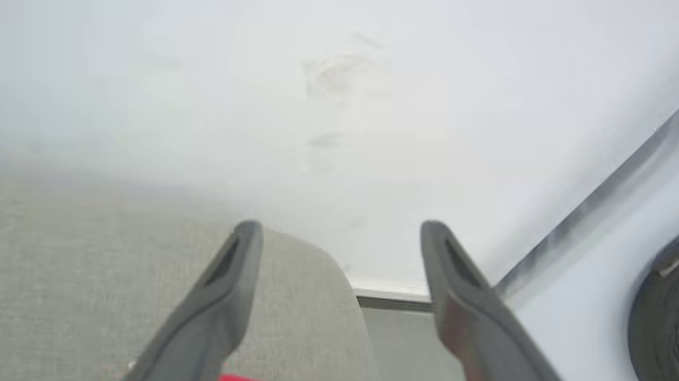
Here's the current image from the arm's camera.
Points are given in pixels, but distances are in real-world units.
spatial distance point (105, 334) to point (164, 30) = 31.3 cm.
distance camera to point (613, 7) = 48.8 cm.
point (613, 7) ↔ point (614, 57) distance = 6.9 cm.
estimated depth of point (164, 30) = 42.4 cm.
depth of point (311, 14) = 43.7 cm.
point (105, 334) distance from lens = 25.1 cm.
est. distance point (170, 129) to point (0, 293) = 29.1 cm.
